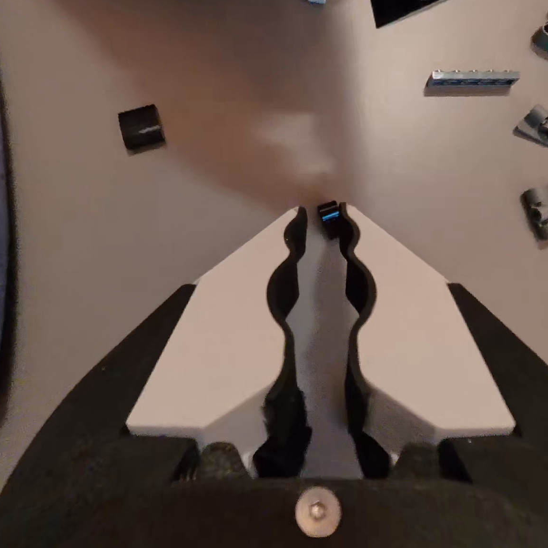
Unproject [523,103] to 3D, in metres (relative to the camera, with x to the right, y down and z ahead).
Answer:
(0.118, -0.080, 0.160)

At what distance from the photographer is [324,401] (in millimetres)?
165

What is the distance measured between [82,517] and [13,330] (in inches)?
5.57

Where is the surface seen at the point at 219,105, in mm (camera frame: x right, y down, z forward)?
(-23, -77, 172)

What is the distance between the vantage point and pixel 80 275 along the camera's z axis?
17.4cm

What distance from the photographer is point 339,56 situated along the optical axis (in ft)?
0.551

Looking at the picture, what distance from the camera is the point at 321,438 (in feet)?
0.539

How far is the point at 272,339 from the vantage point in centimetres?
8.1

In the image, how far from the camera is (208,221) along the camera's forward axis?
171mm

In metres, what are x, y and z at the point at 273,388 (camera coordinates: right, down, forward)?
(0.001, 0.020, 0.072)

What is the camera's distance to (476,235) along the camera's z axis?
161mm

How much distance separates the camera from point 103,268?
0.570 feet

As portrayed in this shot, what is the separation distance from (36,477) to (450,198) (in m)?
0.164

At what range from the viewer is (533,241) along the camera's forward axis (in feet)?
0.520
